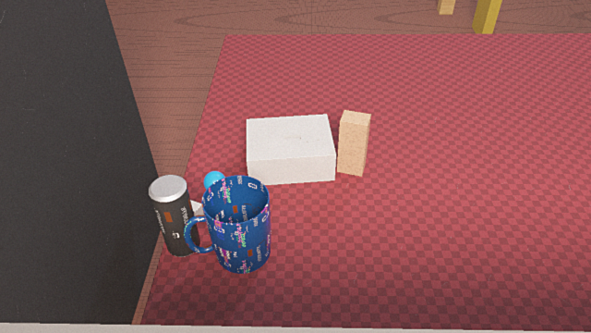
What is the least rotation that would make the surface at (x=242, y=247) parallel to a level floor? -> 88°
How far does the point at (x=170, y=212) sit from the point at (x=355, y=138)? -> 33.4 cm
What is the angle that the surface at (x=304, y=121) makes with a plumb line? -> 90°
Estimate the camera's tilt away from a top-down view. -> 47°
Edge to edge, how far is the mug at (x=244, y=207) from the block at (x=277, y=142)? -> 9.8 cm
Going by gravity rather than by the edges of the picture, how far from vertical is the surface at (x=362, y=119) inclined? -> 88°
